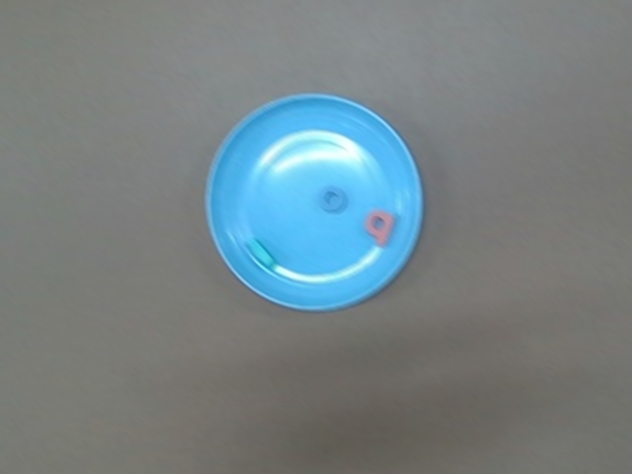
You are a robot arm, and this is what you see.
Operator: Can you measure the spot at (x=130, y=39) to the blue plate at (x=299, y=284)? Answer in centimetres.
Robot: 27.9 cm
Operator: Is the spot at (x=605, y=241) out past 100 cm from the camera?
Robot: no
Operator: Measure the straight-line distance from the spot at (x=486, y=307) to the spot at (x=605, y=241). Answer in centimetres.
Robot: 12.9 cm
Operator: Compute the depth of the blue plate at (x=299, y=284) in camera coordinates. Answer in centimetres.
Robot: 59.9 cm
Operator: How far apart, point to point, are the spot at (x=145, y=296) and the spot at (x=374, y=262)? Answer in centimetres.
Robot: 22.6 cm
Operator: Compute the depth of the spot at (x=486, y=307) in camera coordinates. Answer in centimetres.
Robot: 59.6 cm
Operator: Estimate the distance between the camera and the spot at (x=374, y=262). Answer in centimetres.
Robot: 59.1 cm
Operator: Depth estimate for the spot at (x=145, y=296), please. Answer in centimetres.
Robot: 62.3 cm
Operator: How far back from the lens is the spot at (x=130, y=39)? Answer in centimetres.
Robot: 60.5 cm
